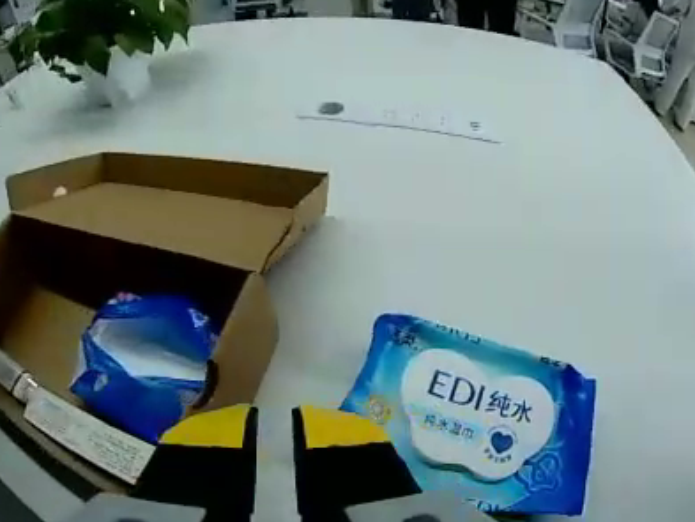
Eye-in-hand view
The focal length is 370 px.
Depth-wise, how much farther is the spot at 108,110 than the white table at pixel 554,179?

Estimated 181 millimetres.

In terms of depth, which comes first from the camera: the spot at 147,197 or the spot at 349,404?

That's the spot at 349,404.

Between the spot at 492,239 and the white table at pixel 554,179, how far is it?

I'd say 159 millimetres.

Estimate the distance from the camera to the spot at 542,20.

1726 millimetres from the camera.

